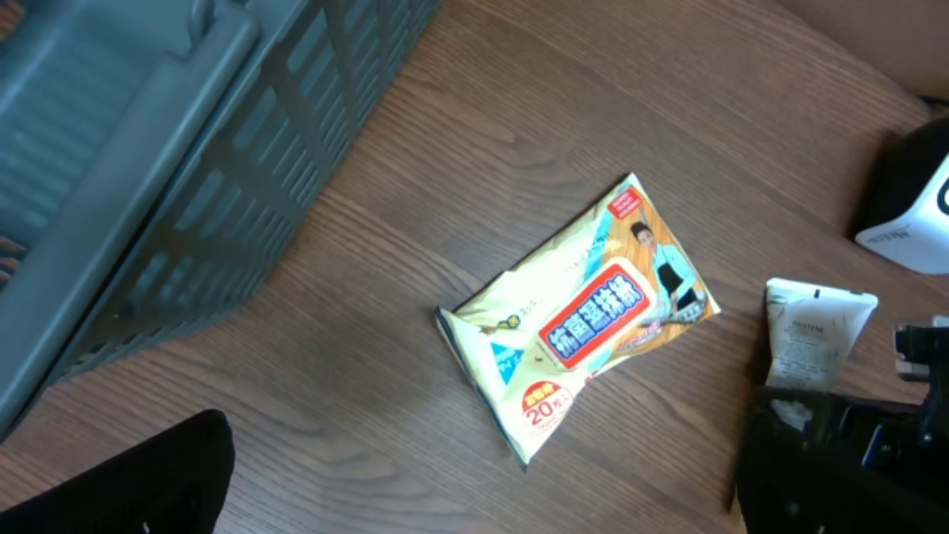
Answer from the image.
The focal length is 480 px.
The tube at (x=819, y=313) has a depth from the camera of 37.4 centimeters.
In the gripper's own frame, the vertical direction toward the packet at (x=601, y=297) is down.
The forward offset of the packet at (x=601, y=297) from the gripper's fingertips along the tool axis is 25.0 centimeters.
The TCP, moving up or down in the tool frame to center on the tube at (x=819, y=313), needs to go 12.4 centimeters down.
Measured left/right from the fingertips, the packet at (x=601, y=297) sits 9.6 centimeters to the right.
